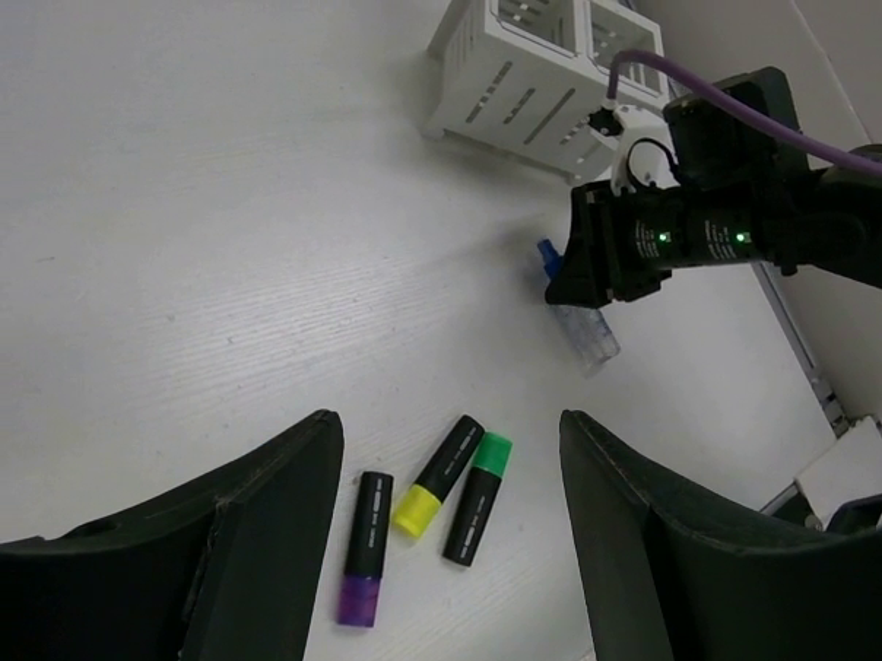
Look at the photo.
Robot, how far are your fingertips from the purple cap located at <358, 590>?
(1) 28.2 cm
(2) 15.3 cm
1
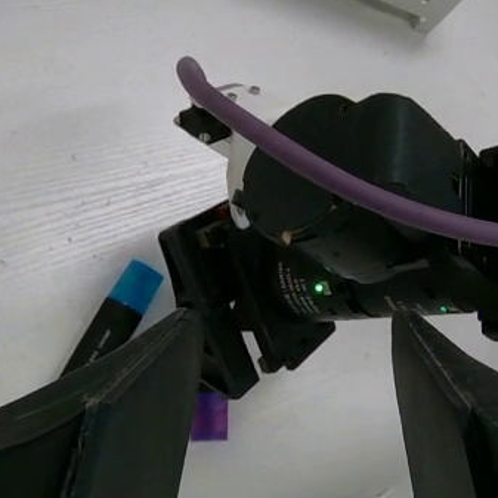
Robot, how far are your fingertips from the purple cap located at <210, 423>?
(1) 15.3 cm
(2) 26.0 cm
2
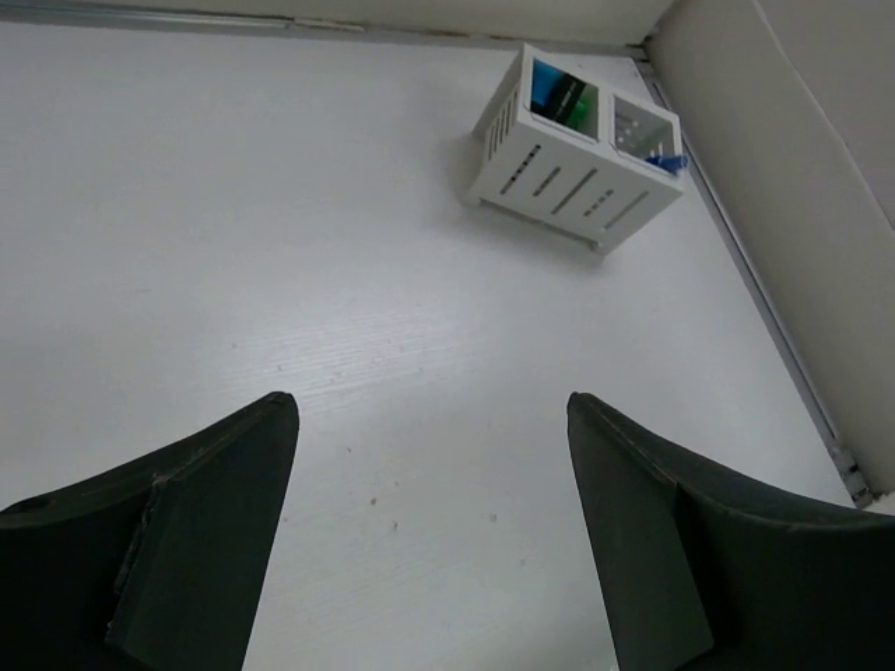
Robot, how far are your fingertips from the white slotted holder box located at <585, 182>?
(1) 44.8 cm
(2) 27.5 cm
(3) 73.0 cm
1
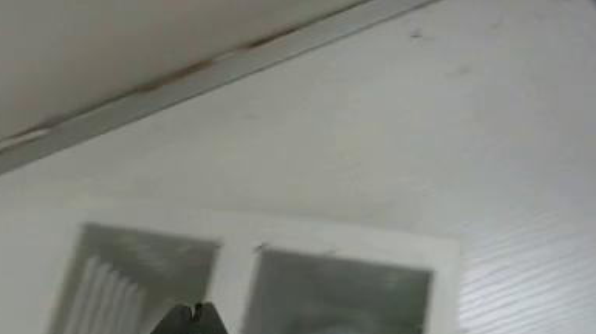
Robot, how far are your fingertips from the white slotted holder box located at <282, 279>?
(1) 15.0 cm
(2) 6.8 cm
1
